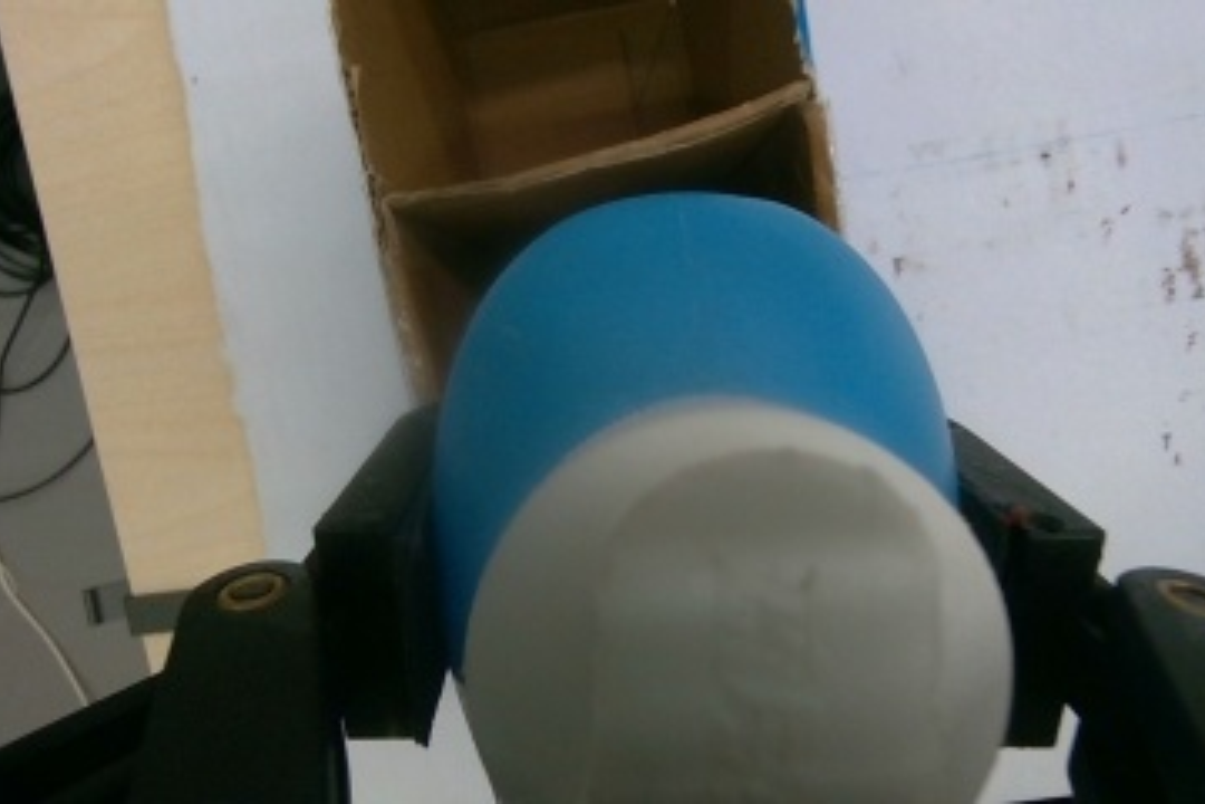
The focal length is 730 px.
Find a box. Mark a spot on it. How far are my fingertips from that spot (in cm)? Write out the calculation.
Where the fingertips would meet: at (665, 445), depth ≈ 11.2 cm
Box: at (543, 108), depth ≈ 30.9 cm
Forward = object depth - fingertip depth = 30.9 - 11.2 = 19.7 cm
Right of the fingertips ≈ -3.3 cm
Down from the fingertips ≈ -13.2 cm
Total distance = √(forward² + right² + down²) = √(19.7² + (-3.3)² + (-13.2)²) = 23.9 cm
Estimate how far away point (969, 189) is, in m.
0.31
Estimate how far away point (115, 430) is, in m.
0.36
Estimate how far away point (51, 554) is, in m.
1.08
